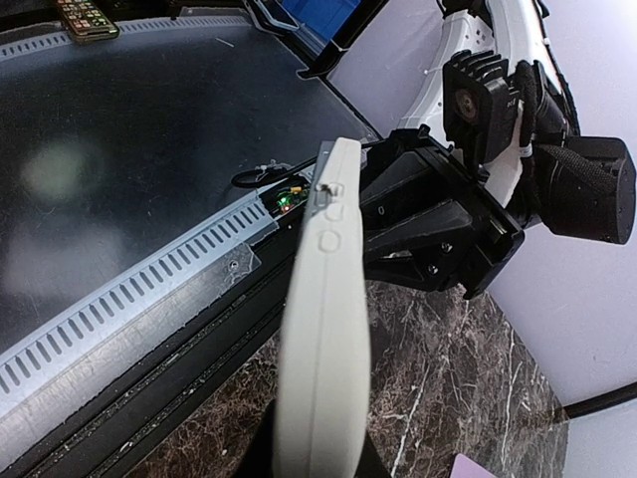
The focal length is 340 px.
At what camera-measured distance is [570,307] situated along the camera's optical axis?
21.42 inches

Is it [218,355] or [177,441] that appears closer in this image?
[177,441]

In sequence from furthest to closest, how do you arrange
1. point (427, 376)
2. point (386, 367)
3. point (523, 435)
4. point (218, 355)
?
1. point (523, 435)
2. point (427, 376)
3. point (386, 367)
4. point (218, 355)

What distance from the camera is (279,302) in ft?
1.13

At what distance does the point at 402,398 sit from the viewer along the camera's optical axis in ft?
1.18

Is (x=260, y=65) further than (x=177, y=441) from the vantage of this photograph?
Yes

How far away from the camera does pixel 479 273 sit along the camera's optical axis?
0.615ft

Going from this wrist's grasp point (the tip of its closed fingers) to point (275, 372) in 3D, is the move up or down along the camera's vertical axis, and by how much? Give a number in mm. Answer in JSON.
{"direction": "down", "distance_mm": 70}

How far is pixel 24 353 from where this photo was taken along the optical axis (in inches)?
7.26

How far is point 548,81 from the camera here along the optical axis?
0.718 ft

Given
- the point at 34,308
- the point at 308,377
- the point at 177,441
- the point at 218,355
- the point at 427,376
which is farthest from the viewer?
the point at 427,376

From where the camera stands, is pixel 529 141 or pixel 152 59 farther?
pixel 152 59

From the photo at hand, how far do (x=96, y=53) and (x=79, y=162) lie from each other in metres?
0.20

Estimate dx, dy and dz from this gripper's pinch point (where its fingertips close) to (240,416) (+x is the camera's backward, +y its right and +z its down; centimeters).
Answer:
(-16.6, -5.9, 9.8)

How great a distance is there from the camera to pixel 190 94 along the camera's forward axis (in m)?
0.41

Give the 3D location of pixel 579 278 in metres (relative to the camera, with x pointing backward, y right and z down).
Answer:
(-0.514, 0.524, 0.074)

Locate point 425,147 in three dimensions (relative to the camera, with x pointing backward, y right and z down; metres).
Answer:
(-0.207, 0.075, -0.059)

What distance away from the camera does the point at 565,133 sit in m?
0.19

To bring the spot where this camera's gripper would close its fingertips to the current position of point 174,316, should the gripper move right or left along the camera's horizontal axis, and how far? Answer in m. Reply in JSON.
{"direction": "left", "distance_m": 0.115}

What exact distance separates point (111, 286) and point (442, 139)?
0.37 meters

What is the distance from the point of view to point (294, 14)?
700mm

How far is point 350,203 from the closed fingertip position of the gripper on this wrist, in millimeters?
64

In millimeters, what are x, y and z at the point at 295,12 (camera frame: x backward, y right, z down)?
(-698, -34, -548)

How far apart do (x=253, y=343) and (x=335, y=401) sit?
260 mm

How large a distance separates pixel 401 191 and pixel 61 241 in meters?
0.27

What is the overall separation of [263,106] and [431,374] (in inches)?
17.53

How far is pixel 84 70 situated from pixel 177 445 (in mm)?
441
